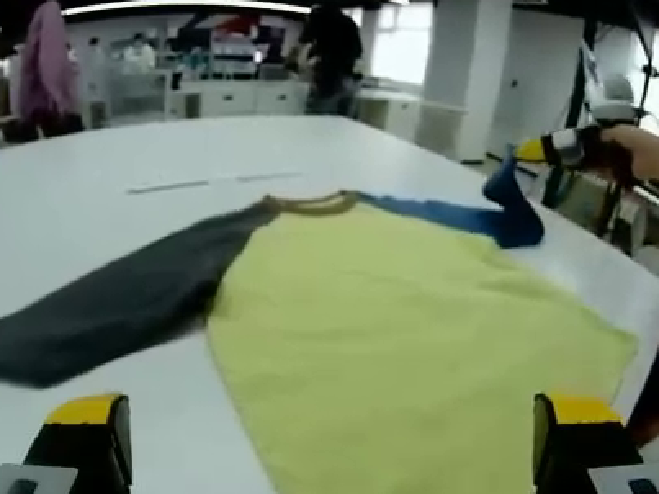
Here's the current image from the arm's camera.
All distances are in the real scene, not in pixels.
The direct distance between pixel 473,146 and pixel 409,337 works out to 451 centimetres.
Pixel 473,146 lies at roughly 414 centimetres from the camera.
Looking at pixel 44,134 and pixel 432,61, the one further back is pixel 432,61.
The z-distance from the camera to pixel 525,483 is 15 centimetres.
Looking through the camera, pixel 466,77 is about 367 centimetres away.
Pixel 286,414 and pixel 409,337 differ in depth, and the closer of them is pixel 286,414.
